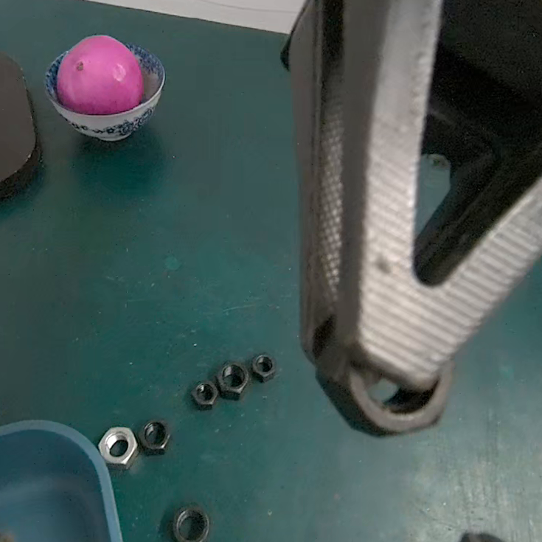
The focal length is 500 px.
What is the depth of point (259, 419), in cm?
35.6
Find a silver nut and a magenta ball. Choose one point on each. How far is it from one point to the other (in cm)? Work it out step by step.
Silver nut: pixel (119, 447), depth ≈ 34.0 cm
Magenta ball: pixel (99, 72), depth ≈ 44.7 cm
Offset in the image plane ≈ 28.7 cm
Depth offset = 44.7 − 34.0 = 10.7 cm
Straight-line distance = √(offset in the image plane² + depth offset²) = √(28.7² + 10.7²) = 30.6 cm
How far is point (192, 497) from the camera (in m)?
0.325
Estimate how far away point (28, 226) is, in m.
0.442
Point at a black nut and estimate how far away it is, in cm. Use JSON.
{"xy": [231, 377], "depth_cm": 37.1}
